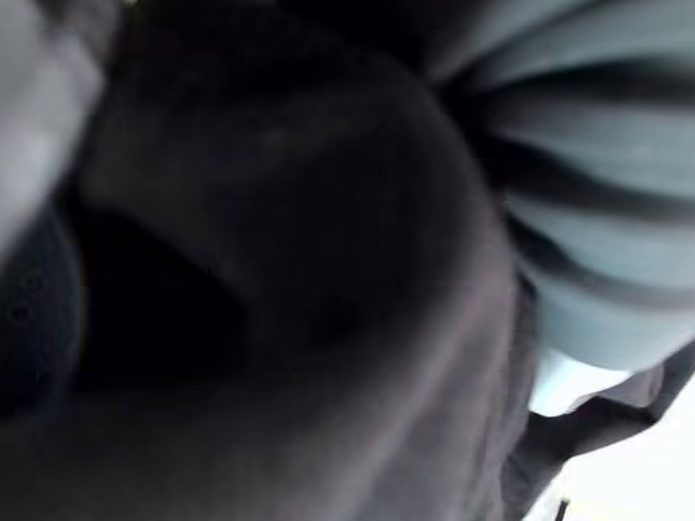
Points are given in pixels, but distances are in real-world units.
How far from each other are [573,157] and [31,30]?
0.10 metres

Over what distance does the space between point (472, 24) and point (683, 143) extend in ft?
0.12

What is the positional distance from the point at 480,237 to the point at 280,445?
50 mm

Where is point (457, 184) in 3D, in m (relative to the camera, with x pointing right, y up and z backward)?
(0.019, 0.013, -0.068)

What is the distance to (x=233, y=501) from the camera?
0.07 metres

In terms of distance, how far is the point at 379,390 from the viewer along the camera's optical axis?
0.06 metres

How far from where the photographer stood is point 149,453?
6.5 cm

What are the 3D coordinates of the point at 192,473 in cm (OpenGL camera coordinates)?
(-2.4, -3.3, -6.5)

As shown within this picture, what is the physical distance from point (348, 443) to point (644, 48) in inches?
2.98

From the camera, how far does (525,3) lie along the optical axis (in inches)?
2.22

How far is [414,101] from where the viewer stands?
0.07m

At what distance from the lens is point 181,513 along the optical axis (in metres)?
0.06

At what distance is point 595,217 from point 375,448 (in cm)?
6.0

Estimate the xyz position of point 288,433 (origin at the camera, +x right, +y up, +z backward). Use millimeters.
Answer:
(-10, -30, -71)

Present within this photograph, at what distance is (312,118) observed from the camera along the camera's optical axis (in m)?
0.08

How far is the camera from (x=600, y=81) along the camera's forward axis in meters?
0.06

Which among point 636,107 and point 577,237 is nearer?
point 636,107

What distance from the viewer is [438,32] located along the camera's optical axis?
0.07 m

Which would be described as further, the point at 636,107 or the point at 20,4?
the point at 20,4
